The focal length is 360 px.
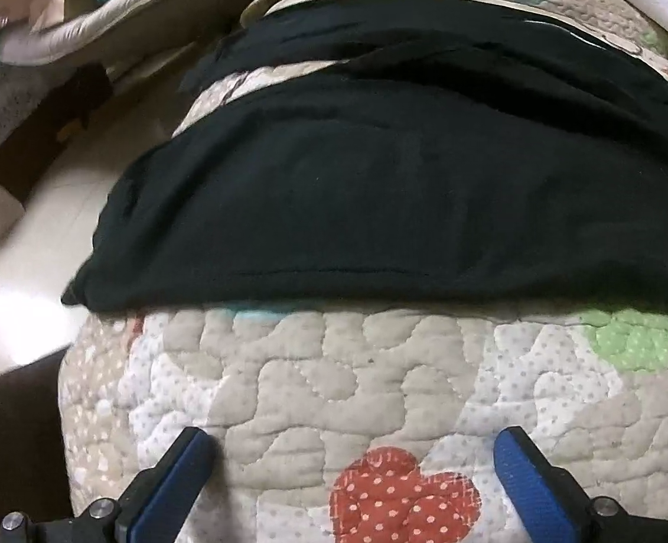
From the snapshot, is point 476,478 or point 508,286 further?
point 508,286

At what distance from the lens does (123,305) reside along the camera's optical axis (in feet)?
0.485

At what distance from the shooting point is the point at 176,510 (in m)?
0.074

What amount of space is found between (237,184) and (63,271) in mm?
691

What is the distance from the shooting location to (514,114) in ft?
0.636

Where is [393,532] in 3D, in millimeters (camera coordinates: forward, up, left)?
(84, -75, -17)

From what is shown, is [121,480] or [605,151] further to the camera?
[605,151]

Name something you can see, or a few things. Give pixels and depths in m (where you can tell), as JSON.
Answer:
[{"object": "quilted bedspread", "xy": [355, 390], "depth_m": 0.111}, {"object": "glossy floor", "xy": [28, 260]}]

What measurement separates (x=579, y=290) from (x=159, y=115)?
3.588 feet

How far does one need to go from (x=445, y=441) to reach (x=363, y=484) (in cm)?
2.8

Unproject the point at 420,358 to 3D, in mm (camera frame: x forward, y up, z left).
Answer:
(115, -29, -29)

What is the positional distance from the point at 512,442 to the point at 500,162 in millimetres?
133

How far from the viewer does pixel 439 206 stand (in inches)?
5.85

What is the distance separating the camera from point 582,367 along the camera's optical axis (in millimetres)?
108

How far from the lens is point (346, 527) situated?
0.087 meters

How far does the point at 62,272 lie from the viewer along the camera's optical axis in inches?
24.15

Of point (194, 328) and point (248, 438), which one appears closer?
point (248, 438)

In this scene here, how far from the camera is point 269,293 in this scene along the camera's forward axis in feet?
0.439
